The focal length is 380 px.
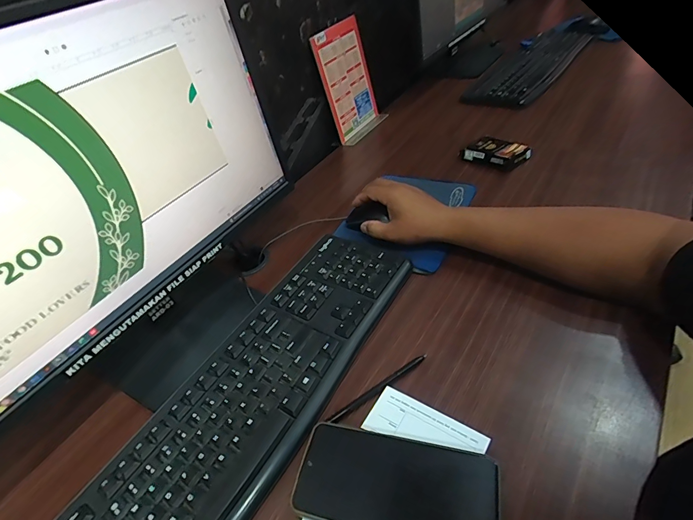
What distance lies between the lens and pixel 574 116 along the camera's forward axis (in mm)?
837

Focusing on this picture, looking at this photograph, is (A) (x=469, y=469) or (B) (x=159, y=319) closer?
(A) (x=469, y=469)

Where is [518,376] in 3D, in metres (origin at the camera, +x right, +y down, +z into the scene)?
(0.172, 0.116, 0.385)

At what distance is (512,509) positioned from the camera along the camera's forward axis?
1.004 feet

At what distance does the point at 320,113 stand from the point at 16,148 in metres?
0.561

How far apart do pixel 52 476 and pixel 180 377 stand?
148 millimetres

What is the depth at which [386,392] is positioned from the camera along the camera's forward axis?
15.36 inches

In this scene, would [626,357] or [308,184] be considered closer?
[626,357]

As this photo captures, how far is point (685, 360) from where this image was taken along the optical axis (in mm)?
360

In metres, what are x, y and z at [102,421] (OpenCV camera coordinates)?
(-0.276, 0.183, 0.434)

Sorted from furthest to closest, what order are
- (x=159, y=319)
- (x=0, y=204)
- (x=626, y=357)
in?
(x=159, y=319) → (x=626, y=357) → (x=0, y=204)

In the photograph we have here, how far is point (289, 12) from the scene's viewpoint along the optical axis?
2.178ft

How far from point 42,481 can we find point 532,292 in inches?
22.38

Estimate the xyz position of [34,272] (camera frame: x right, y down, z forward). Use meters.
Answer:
(-0.281, 0.012, 0.346)

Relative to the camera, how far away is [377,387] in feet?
1.305

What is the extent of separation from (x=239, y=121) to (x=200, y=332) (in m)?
0.272

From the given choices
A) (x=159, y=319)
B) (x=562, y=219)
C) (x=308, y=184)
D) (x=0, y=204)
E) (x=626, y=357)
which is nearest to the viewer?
(x=0, y=204)

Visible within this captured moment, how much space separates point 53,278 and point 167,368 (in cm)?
16.6

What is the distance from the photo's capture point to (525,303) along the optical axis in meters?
0.449

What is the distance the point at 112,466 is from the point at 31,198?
0.259 metres

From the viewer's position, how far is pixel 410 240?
0.526 m

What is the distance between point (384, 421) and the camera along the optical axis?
369 mm
